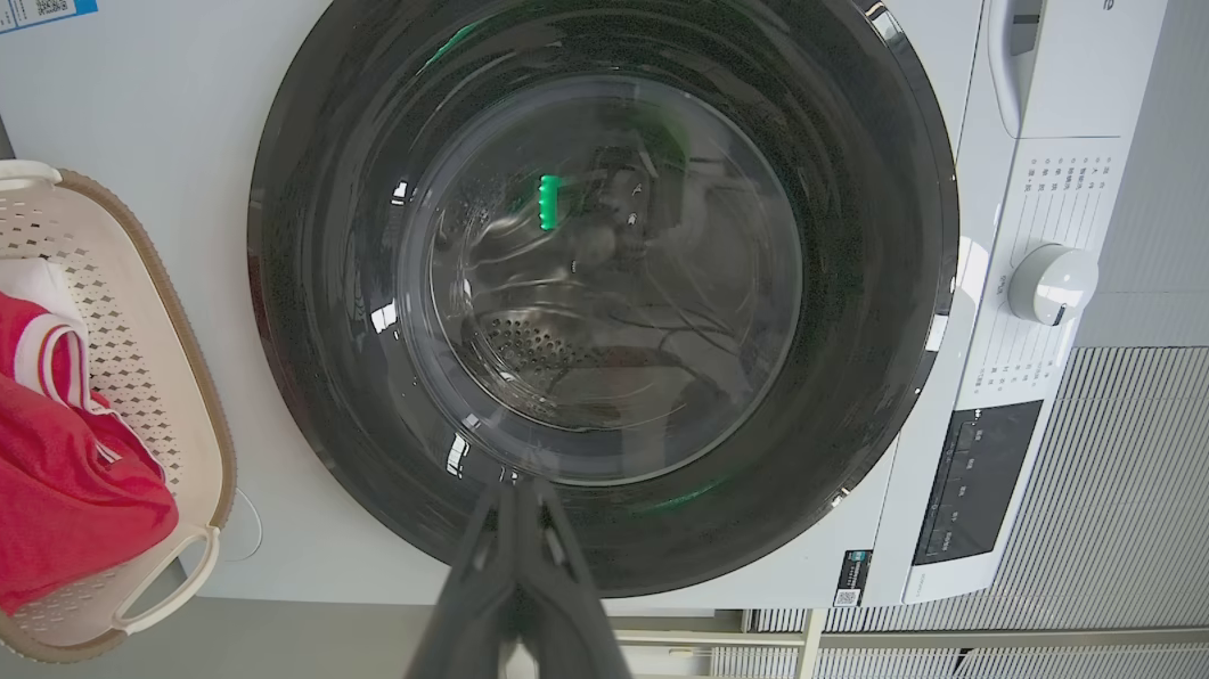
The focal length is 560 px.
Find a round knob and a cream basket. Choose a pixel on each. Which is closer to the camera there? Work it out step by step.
Round knob: pixel (1052, 281), depth ≈ 34.1 cm
Cream basket: pixel (147, 343), depth ≈ 42.2 cm
Compare the depths: 34.1 < 42.2
Closer: round knob
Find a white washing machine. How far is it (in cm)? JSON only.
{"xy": [147, 138], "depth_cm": 37.8}
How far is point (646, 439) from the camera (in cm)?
42.5
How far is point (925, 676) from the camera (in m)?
1.347
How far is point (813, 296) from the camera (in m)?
0.361
